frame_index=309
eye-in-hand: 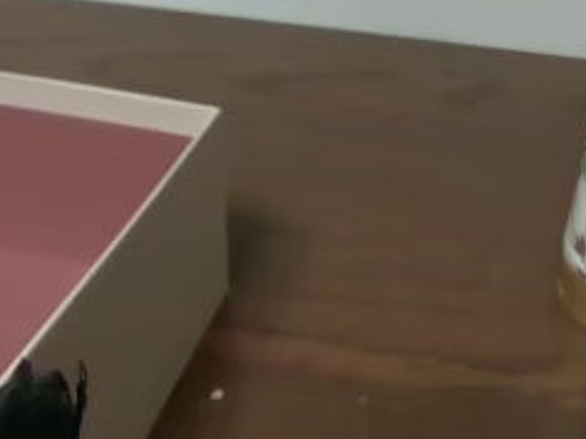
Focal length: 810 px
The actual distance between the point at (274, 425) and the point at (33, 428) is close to 22 centimetres.
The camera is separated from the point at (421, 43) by 59 centimetres.
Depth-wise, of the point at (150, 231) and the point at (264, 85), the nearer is the point at (150, 231).
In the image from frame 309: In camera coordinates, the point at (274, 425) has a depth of 31 centimetres.
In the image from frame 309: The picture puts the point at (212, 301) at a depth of 35 centimetres.
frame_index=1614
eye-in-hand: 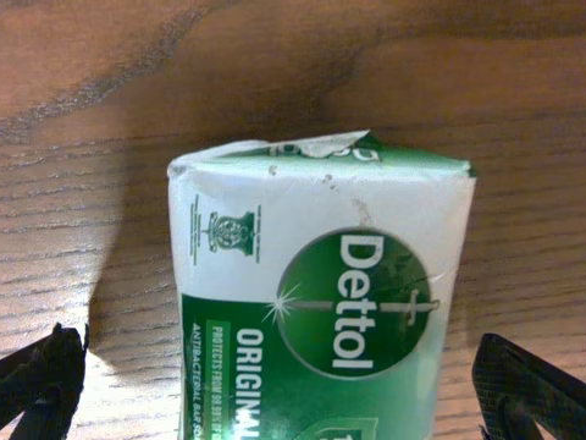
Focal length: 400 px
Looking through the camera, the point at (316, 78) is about 9 centimetres away.
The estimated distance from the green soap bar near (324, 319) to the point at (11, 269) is 8 centimetres.
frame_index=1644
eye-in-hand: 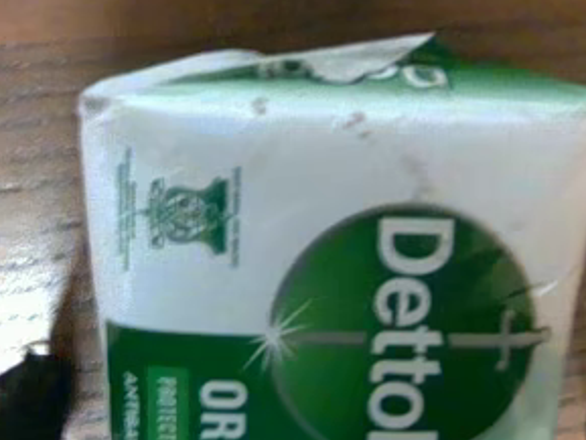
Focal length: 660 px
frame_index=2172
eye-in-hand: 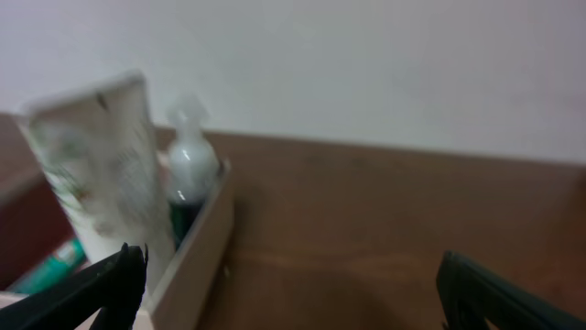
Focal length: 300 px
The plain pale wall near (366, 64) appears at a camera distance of 54 centimetres.
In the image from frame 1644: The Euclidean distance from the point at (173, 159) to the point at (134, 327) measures 2 centimetres.
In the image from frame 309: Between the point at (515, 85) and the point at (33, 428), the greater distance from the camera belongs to the point at (515, 85).
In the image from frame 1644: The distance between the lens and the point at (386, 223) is 6 centimetres.
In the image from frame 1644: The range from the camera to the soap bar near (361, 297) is 7 centimetres.
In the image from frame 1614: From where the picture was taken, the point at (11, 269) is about 9 centimetres away.
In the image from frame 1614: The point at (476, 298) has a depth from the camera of 10 centimetres.
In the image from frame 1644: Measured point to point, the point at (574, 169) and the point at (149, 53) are 6 centimetres apart.
